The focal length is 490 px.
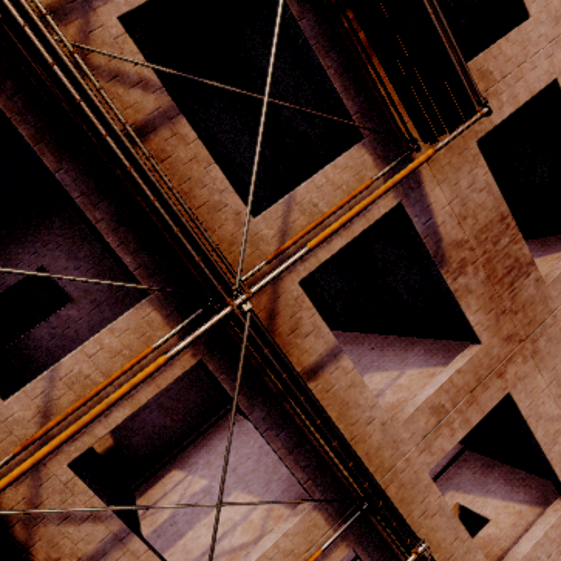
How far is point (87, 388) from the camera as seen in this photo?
637 cm

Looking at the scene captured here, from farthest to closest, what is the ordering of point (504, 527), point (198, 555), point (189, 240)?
point (504, 527) → point (198, 555) → point (189, 240)

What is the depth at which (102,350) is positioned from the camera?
21.2ft

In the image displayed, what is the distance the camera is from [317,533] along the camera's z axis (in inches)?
286

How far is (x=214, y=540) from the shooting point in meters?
4.99

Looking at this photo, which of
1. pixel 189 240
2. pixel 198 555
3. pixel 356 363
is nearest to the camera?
pixel 189 240

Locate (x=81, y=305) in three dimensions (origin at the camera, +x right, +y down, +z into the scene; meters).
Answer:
(-5.45, 0.80, 13.88)

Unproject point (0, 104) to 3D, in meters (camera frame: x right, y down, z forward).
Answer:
(-3.25, -1.97, 6.35)

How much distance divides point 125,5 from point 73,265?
8.46 metres

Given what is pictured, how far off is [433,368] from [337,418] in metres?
3.08

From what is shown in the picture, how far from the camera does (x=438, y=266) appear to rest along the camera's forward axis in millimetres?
8275

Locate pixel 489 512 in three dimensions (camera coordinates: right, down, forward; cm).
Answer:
(482, 538, 1051)

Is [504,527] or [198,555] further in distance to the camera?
[504,527]

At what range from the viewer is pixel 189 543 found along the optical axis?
932 cm

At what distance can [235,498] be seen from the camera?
981cm

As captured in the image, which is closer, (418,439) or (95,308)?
(418,439)

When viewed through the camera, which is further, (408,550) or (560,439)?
(560,439)

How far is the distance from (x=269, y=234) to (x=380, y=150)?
2276 millimetres

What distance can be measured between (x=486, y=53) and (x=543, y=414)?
254 inches

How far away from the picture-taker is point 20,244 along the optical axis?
13.5m

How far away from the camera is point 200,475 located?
12.0 metres

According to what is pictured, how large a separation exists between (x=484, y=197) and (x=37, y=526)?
27.7 ft

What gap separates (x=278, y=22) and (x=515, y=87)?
5308 mm
